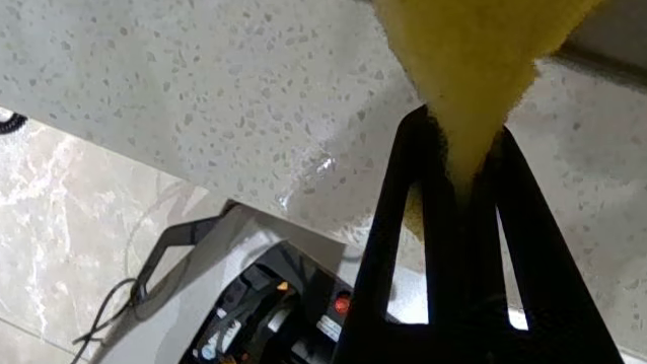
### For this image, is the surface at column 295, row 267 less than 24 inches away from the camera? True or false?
false

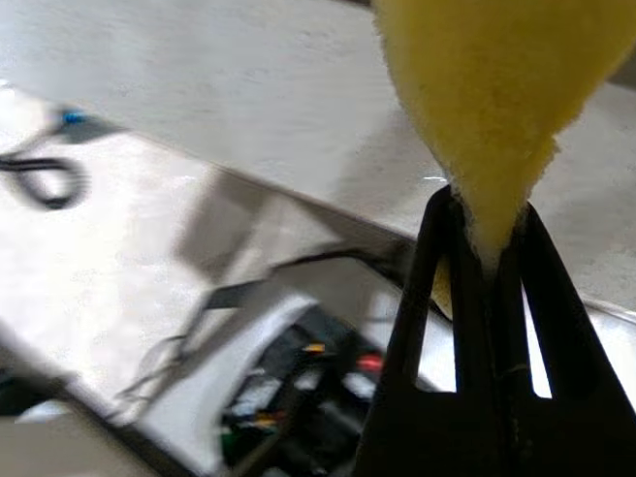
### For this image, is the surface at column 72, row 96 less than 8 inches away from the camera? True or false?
false

